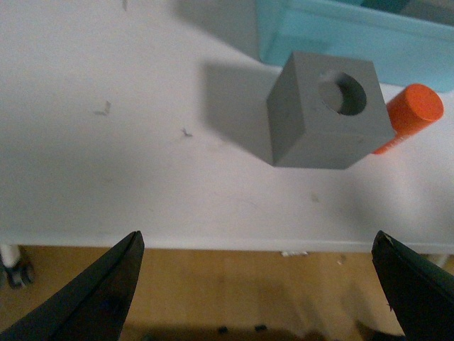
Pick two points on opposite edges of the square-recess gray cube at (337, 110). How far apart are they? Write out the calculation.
Actual span ≈ 12.1 cm
Edges: (268, 108), (387, 113)
Span in the image = √((387 − 268)² + (113 − 108)²) = 119 px
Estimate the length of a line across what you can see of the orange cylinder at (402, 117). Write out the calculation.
Actual span ≈ 4.2 cm
Edges: (391, 100), (412, 134)
Span in the image = √((412 − 391)² + (134 − 100)²) = 40 px
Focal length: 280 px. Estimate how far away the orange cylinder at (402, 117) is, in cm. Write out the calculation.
Depth = focal length × actual span ÷ span in the image = 280 × 4.2 ÷ 40 = 29.4 cm
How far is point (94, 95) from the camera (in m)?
0.302
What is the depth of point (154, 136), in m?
0.298
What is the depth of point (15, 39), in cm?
30.9
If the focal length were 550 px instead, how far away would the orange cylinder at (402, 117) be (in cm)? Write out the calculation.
Depth = focal length × actual span ÷ span in the image = 550 × 4.2 ÷ 40 = 57.8 cm
